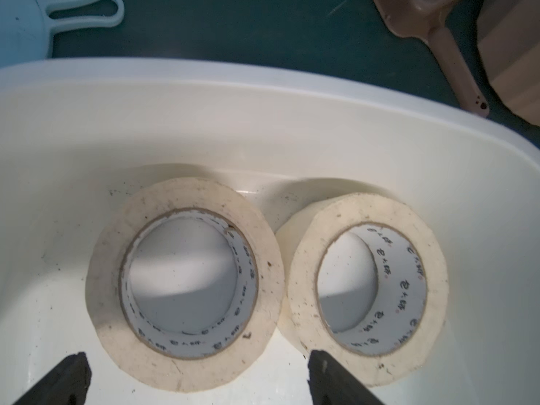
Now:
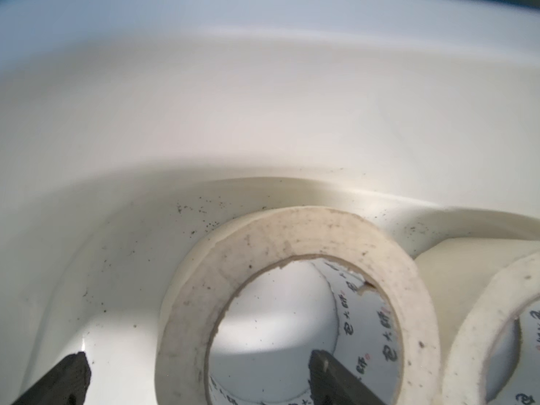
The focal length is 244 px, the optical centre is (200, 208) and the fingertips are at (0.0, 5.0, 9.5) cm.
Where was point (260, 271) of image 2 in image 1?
[153, 220]
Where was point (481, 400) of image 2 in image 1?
[316, 300]
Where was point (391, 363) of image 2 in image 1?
[253, 279]
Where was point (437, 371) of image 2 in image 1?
[282, 281]
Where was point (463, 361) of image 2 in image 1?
[300, 274]
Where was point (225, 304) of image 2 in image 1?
[130, 243]
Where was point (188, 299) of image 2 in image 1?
[105, 240]
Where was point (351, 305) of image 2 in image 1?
[237, 251]
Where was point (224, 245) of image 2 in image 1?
[127, 204]
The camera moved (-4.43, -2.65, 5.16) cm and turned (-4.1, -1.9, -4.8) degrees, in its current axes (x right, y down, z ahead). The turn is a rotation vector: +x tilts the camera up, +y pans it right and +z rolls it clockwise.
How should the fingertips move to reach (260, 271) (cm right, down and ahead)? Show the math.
Match in image 1: (153, 220)
Lens distortion: small
With the camera's turn undone = (153, 220) rotated by (4.1, 1.9, 4.8) degrees = (161, 199)
Parallax in x = 161 − 260 = -99 px
Pixels from centre = 161 − 200 = -39 px
Depth = (focal length × move right − pixels from centre × move ahead) ÷ parallax = (244 × (-4.43) − (-39) × 5.16) ÷ (-99) = (-1080.92 − (-201.24)) ÷ (-99) = -879.68 ÷ (-99) = 8.9 cm
Right of the camera ≈ 2.2 cm
Down from the camera ≈ 2.1 cm
From the fingertips = (right, down, depth) − fingertips = (2.2, 2.1, 8.9) − (0.0, 5.0, 9.5) = (2.2, -2.9, -0.6) cm
Between the fingers? no
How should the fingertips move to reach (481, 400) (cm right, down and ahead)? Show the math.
Match in image 1: (316, 300)
Lens distortion: small
With the camera's turn undone = (316, 300) rotated by (4.1, 1.9, 4.8) degrees = (316, 291)
Parallax in x = 316 − 481 = -165 px
Pixels from centre = 316 − 200 = 116 px
Depth = (focal length × move right − pixels from centre × move ahead) ÷ parallax = (244 × (-4.43) − 116 × 5.16) ÷ (-165) = (-1080.92 − 598.56) ÷ (-165) = -1679.48 ÷ (-165) = 10.2 cm
Right of the camera ≈ 11.9 cm
Down from the camera ≈ 7.5 cm
From the fingertips = (right, down, depth) − fingertips = (11.9, 7.5, 10.2) − (0.0, 5.0, 9.5) = (11.9, 2.5, 0.7) cm
Between the fingers? no
